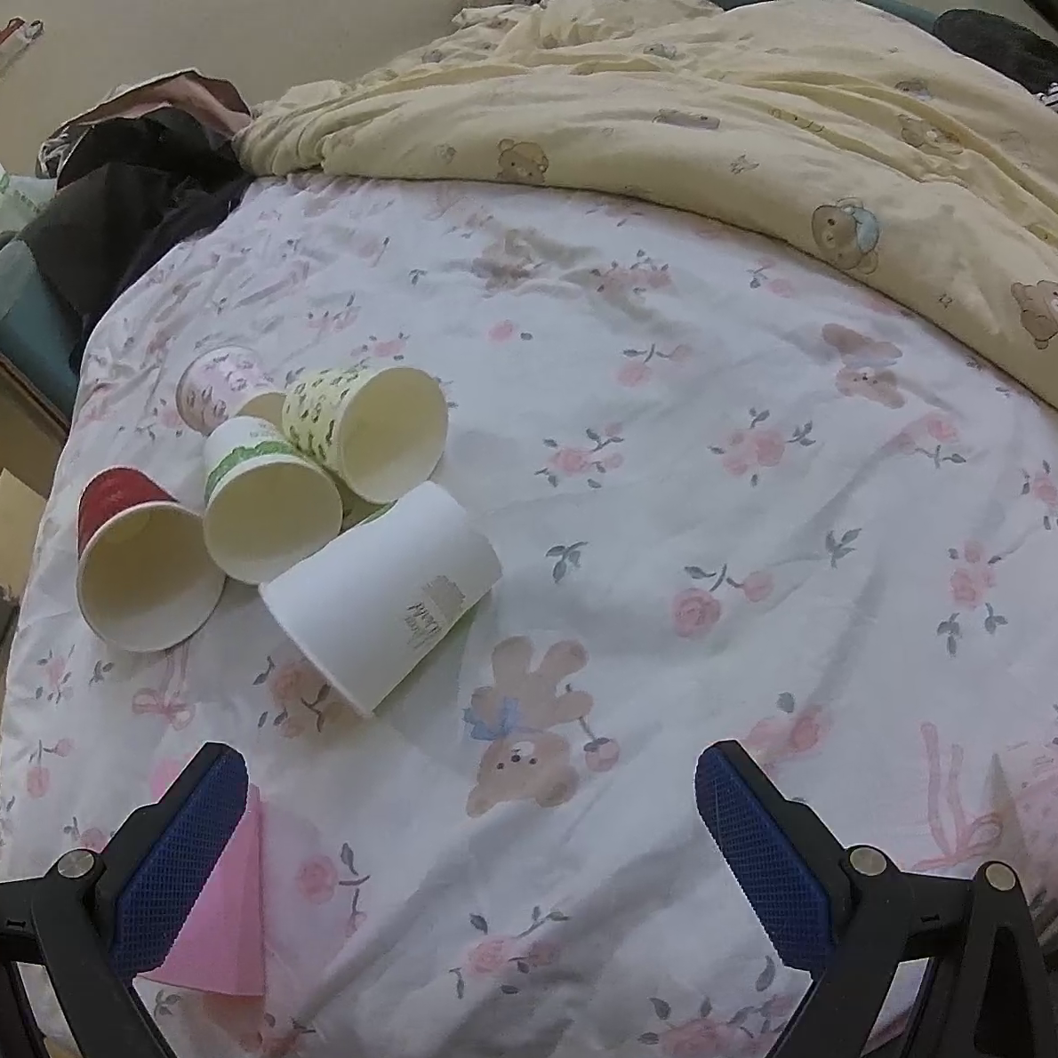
[INFO] true width of the patterned cup at pixel (x=376, y=427): 8.5 centimeters.
[INFO] closest between the floral bedsheet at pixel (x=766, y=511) and the patterned cup at pixel (x=376, y=427): The floral bedsheet.
